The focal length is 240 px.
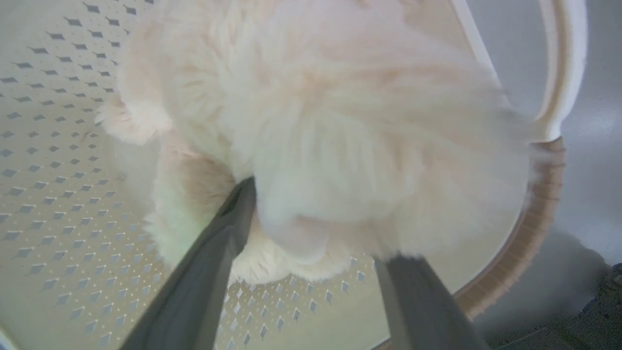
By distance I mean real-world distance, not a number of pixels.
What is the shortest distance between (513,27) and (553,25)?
0.23 m

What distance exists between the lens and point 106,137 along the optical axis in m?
0.22

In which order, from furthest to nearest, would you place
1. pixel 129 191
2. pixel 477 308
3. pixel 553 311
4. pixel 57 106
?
pixel 553 311, pixel 129 191, pixel 57 106, pixel 477 308

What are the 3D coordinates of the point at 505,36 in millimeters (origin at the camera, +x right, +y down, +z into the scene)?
(213, -143, 246)

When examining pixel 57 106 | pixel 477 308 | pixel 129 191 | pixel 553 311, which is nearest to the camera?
pixel 477 308

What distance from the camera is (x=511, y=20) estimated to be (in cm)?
24.3

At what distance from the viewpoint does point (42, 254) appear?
14.8cm

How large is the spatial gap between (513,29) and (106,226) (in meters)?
0.44

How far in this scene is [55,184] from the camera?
17.4 cm

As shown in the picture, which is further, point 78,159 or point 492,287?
point 78,159

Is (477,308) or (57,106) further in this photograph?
(57,106)

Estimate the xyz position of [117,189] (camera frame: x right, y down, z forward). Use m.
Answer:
(-0.179, 0.019, 0.221)

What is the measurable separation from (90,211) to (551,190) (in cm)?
30.4

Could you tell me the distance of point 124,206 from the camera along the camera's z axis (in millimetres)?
219

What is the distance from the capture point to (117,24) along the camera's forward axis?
0.455 feet

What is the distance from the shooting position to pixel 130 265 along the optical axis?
0.638 ft

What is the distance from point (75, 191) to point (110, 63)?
10.8 cm

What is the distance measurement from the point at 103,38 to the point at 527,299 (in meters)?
0.52

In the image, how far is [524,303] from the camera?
0.30 metres

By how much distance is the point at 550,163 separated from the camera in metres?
0.10

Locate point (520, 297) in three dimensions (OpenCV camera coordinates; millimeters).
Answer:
(279, 170, 298)

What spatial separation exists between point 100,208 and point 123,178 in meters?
0.04

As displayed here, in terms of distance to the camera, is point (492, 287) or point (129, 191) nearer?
point (492, 287)
